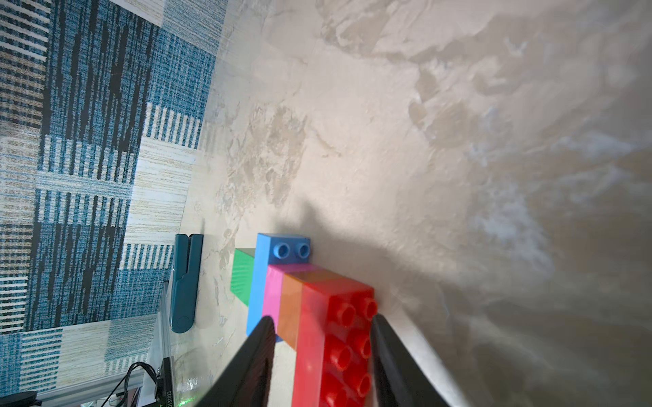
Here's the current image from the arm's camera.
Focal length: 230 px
Which object, the surface at (463, 373) or the surface at (119, 302), has more distance to the camera? Use a full sentence.
Answer: Comparing the surface at (119, 302) and the surface at (463, 373), the more distant object is the surface at (119, 302).
Distance from camera: which is greater, the surface at (408, 355) or the surface at (168, 295)? Use a full sentence.
Answer: Of the surface at (408, 355) and the surface at (168, 295), the camera is farther from the surface at (168, 295).
Which is farther away in this picture, the surface at (533, 141) or the surface at (91, 95)? Use a full sentence.
Answer: Of the surface at (533, 141) and the surface at (91, 95), the camera is farther from the surface at (91, 95).
